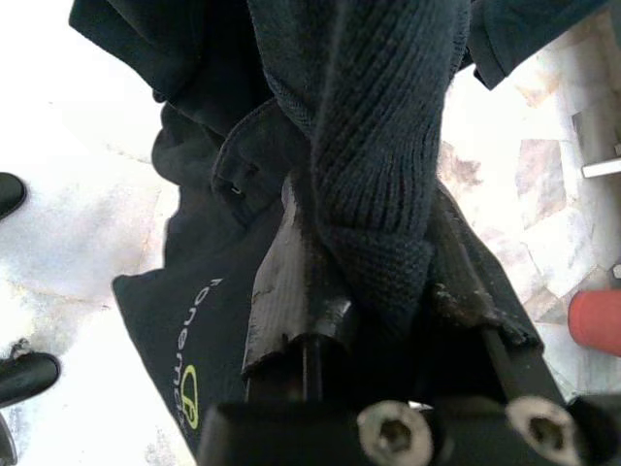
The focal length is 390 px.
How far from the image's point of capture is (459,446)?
0.205ft

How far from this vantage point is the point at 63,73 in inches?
27.11

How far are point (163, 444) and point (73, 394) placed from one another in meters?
0.178

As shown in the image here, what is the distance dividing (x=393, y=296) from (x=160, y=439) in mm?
783

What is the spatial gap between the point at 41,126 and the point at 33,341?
1.195 feet

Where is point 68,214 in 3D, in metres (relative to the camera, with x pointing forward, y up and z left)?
(0.667, 0.022, 0.424)

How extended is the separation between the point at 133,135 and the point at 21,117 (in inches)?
6.88

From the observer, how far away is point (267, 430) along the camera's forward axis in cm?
6.2

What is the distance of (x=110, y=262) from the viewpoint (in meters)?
0.684

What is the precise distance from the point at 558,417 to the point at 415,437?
25 mm

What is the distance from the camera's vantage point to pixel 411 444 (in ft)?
0.207

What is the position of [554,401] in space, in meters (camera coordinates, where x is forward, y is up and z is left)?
(0.075, -0.034, -0.047)

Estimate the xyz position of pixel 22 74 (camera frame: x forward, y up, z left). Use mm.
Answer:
(663, 263, 499)

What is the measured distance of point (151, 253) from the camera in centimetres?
71.7

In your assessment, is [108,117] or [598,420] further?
[108,117]

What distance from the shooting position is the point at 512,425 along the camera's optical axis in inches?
2.56

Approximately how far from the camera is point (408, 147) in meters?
0.057

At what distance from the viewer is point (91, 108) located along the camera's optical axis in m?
0.703

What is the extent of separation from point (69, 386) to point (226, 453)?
29.25 inches

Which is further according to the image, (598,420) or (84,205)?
(84,205)

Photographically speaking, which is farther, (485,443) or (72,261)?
(72,261)
